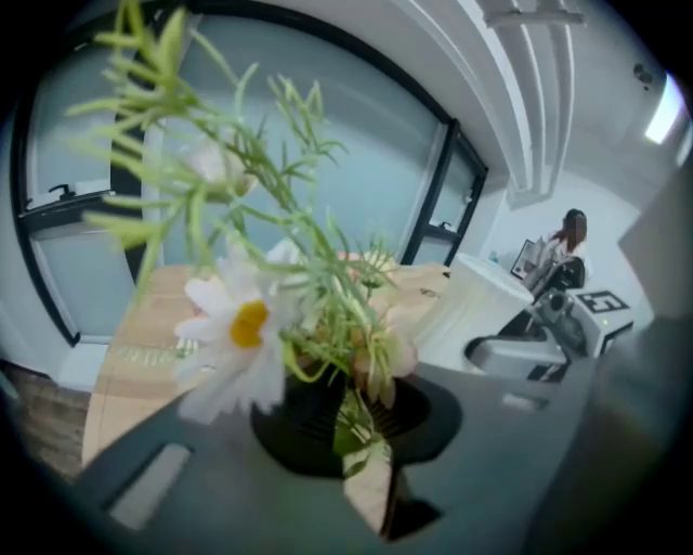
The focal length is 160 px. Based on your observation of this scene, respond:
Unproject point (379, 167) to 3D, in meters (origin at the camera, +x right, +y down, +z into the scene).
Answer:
(0.182, -0.627, 0.857)

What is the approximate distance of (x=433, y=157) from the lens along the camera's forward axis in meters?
0.982

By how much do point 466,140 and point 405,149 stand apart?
2.304 feet

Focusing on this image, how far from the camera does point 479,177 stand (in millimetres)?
1404

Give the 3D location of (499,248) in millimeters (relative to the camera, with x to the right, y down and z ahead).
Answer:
(2426, -402, 2060)

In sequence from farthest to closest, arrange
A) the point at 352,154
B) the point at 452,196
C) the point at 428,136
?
the point at 452,196 > the point at 428,136 > the point at 352,154

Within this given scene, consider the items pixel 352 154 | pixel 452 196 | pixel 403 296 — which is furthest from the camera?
pixel 452 196

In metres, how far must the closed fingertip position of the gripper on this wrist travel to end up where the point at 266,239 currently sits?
0.807

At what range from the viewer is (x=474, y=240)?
1603mm

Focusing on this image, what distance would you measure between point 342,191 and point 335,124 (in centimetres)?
34.4

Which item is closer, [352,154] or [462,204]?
[352,154]

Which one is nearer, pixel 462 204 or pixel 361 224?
pixel 361 224

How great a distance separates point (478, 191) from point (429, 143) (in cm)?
105.7

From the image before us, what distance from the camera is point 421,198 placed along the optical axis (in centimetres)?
113.2

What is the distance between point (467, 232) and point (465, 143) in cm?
102.9

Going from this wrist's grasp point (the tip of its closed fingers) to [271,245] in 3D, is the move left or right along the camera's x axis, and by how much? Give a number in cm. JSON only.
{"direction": "left", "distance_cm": 40.4}

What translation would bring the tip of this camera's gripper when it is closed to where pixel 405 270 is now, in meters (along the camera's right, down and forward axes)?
(0.260, -0.069, 0.635)

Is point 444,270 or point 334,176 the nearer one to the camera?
point 334,176

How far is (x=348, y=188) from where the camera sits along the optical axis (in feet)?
2.747

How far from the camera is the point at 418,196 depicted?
1128 millimetres

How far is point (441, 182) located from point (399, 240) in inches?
21.83

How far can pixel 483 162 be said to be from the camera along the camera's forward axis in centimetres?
123.4

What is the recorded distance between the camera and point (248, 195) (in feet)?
2.006

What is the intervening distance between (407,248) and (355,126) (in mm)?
955

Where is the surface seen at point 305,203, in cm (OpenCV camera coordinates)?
(-20.9, -34.7, 75.4)

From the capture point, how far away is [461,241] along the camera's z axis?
5.721ft
